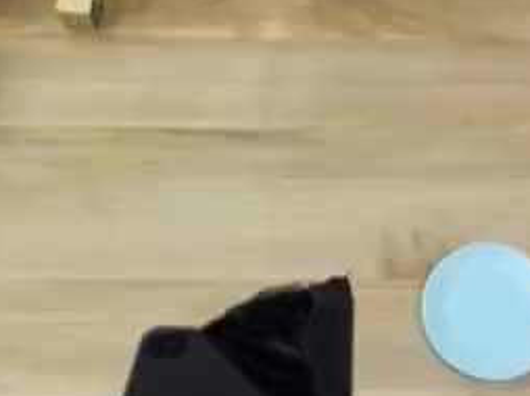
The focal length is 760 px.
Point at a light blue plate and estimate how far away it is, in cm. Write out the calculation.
Location: (491, 307)
Edges: (491, 244), (491, 380)
Apparent size = 380 - 244 = 136 px
Physical size ≈ 11.3 cm
Depth = focal length * physical size / apparent size = 760 * 11.3 / 136 = 63.1 cm
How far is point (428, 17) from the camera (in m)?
0.714
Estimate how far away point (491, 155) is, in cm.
67.4
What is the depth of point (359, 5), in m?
0.716
